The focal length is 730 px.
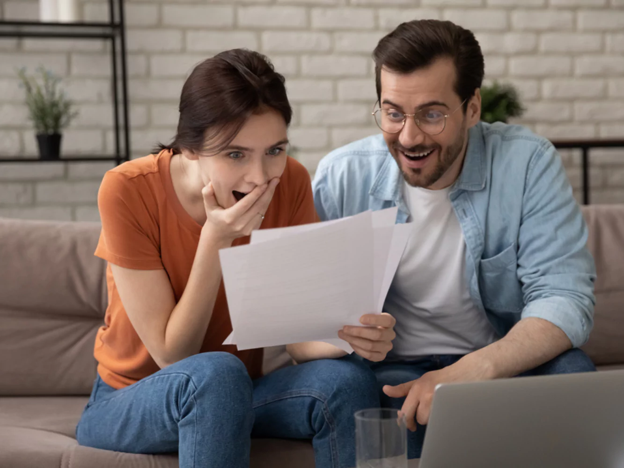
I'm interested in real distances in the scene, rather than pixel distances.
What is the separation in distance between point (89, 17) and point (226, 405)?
206cm

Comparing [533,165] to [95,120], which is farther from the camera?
[95,120]

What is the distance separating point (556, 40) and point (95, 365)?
92.2 inches

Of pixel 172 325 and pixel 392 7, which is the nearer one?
pixel 172 325

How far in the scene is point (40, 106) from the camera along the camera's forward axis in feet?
8.56

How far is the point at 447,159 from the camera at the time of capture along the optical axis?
1578mm

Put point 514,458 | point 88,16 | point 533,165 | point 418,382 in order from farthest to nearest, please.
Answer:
1. point 88,16
2. point 533,165
3. point 418,382
4. point 514,458

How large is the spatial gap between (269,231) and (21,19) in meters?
2.13

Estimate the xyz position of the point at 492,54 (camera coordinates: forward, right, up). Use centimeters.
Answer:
(307, 76, 75)

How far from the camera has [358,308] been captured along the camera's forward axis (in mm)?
1191

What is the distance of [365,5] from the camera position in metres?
2.96

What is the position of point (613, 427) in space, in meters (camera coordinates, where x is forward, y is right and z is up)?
(0.97, 0.40, -0.26)

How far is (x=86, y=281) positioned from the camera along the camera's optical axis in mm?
1816

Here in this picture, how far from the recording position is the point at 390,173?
166 centimetres

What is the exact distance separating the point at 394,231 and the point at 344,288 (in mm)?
127

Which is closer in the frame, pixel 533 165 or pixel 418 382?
pixel 418 382

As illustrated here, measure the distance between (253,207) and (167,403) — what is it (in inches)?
14.4

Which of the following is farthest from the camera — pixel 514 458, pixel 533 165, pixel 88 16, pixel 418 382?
pixel 88 16

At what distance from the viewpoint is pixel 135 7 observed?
281 centimetres

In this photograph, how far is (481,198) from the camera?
1604 mm

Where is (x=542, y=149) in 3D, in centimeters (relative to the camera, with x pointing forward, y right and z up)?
(162, 51, 19)

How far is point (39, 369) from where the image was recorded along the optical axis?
1764mm

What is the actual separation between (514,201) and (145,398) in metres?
0.87
